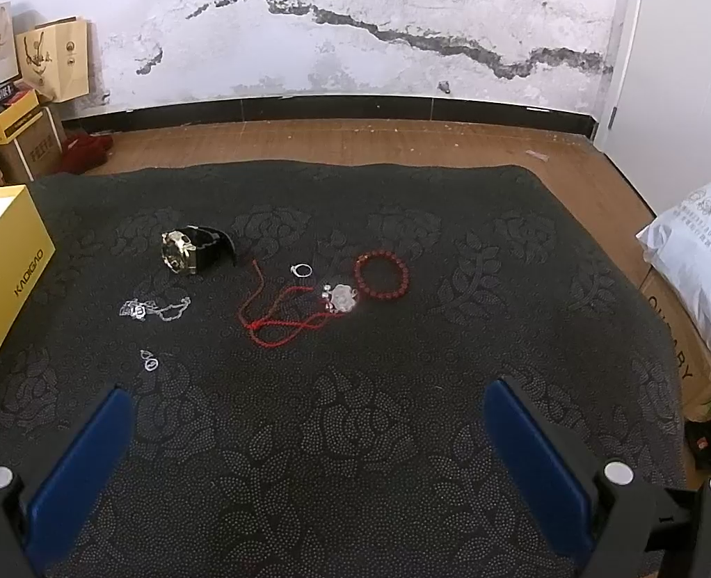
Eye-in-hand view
[request] Distance of the surface at (609, 302) from the lens? Give it in m. Round it. Tell me briefly.
[reply] It's about 0.4m away.
[request] Distance of the surface at (357, 106) from the lens? Give it in m. Round it. Tell me briefly.
[reply] It's about 1.6m away.
[request] Distance of the surface at (160, 46) from the lens? Give it in m. Round it. Tell me briefly.
[reply] It's about 1.4m away.
